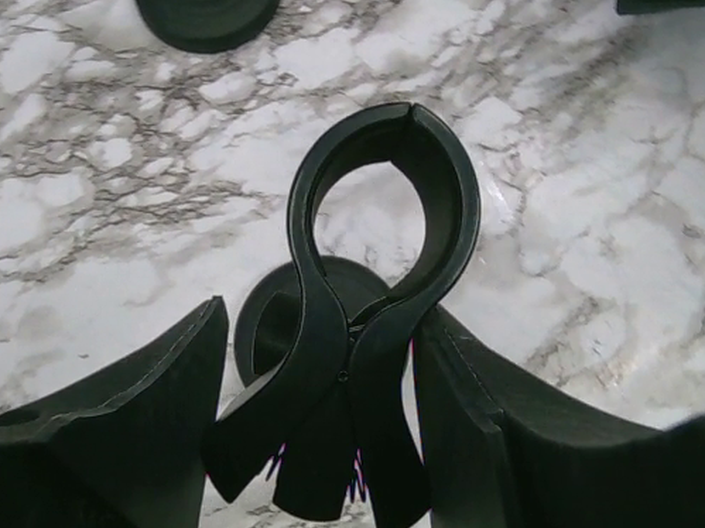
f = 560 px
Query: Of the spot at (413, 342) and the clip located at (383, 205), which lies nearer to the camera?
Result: spot at (413, 342)
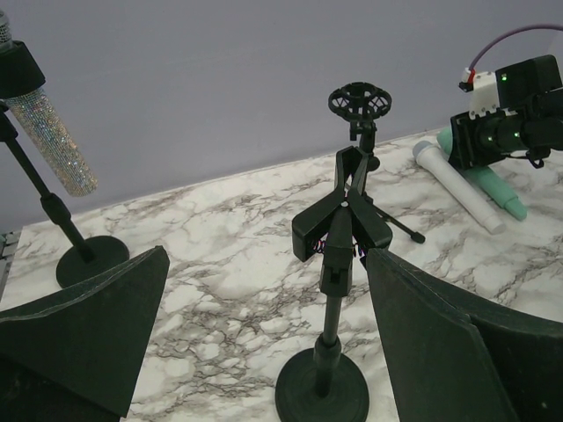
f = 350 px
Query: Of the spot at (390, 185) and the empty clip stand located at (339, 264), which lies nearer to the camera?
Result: empty clip stand located at (339, 264)
